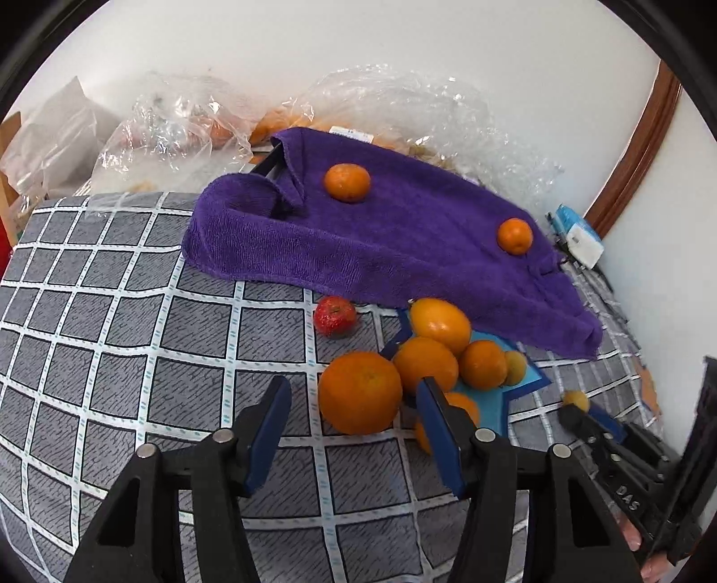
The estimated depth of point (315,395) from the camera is 0.131 m.
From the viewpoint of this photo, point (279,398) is 0.097 m away.
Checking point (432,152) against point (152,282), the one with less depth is point (152,282).
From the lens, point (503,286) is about 0.229 m away.
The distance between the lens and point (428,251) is 0.224 m.
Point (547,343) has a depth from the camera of 0.197 m.
